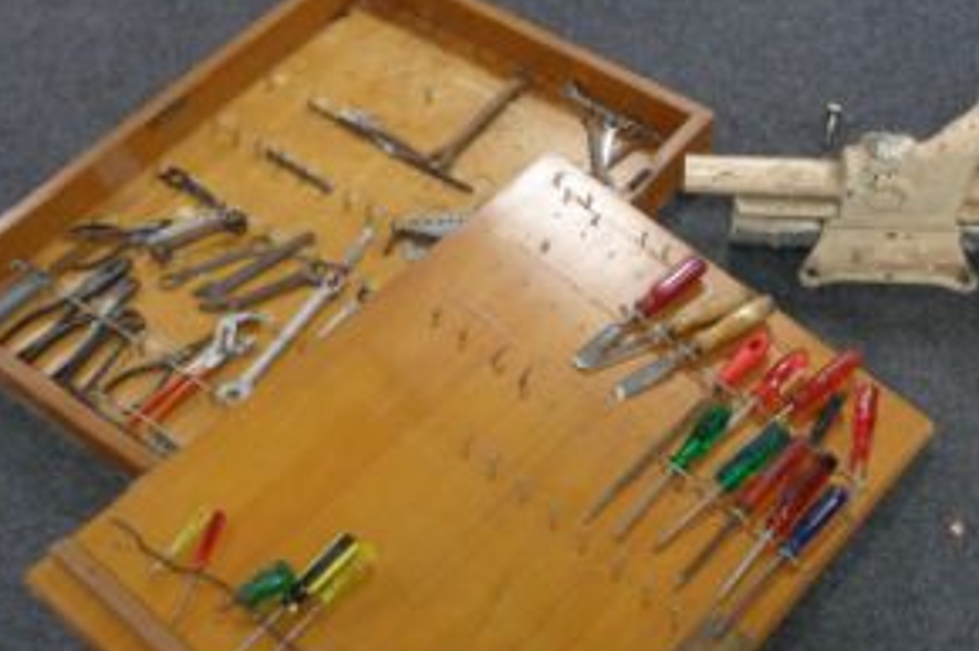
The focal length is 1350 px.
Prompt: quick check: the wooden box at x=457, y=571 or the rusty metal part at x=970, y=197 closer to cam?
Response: the wooden box

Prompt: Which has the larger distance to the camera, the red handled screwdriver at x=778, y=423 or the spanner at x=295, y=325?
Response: the spanner

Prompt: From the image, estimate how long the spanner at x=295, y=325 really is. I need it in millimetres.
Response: approx. 195 millimetres

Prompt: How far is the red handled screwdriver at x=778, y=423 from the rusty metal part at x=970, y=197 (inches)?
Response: approx. 13.0 inches

